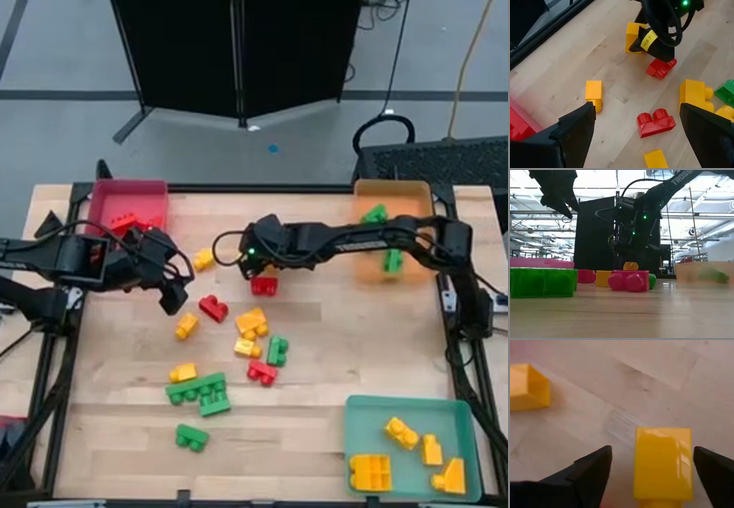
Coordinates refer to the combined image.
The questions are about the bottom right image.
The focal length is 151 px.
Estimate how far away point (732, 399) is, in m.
0.156
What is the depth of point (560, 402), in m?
0.160
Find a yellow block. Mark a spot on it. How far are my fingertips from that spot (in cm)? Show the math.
Where the fingertips would meet: at (654, 450), depth ~ 10.9 cm
Yellow block: at (663, 462), depth ~ 8.4 cm
Ahead = object depth - fingertip depth = 8.4 - 10.9 = -2.5 cm
Right of the fingertips ~ 0.2 cm
Down from the fingertips ~ 0.3 cm
Straight-line distance = sqrt(ahead**2 + right**2 + down**2) = sqrt((-2.5)**2 + 0.2**2 + 0.3**2) = 2.5 cm
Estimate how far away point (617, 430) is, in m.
0.152
